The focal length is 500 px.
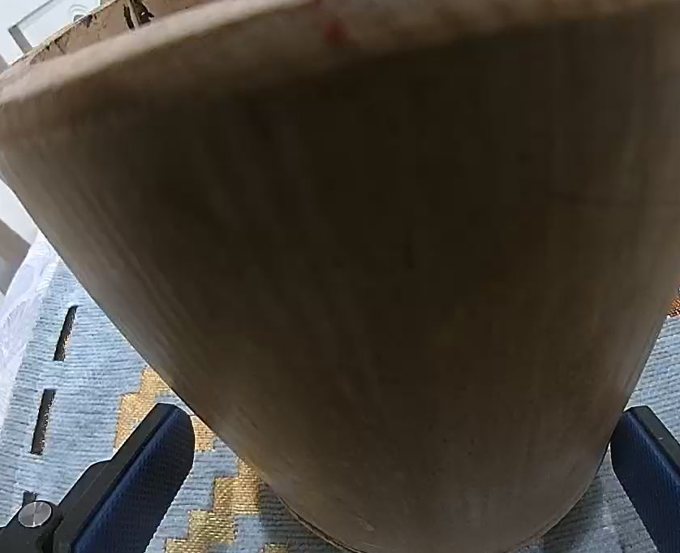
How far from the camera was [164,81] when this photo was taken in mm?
28

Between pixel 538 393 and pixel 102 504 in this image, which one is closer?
pixel 538 393

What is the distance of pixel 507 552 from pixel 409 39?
0.354 ft

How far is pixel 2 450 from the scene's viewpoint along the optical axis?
0.479ft

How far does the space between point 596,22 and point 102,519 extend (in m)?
0.093

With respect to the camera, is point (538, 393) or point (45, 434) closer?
point (538, 393)

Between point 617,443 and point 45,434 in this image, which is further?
point 45,434

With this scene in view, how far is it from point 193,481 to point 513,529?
9.2cm

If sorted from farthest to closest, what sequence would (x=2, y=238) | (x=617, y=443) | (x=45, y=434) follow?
(x=2, y=238)
(x=45, y=434)
(x=617, y=443)

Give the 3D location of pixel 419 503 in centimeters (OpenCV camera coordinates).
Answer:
(1.1, 3.4, 6.8)

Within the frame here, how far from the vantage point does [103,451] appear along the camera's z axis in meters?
0.142

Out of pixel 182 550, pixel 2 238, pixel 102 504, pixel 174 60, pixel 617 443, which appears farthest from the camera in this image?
pixel 2 238

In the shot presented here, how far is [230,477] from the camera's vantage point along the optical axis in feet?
0.437

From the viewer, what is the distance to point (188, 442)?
110 mm

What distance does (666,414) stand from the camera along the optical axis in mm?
116

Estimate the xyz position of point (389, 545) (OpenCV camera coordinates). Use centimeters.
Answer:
(0.8, 5.2, 8.7)

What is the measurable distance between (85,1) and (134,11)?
49.7 cm

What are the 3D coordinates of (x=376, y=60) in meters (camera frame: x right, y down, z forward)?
(0.002, -0.012, 0.026)

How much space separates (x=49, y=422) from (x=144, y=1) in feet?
0.475

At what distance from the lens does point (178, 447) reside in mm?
105

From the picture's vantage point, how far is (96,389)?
161 millimetres

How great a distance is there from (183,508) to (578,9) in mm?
145

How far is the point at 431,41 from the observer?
0.98 inches
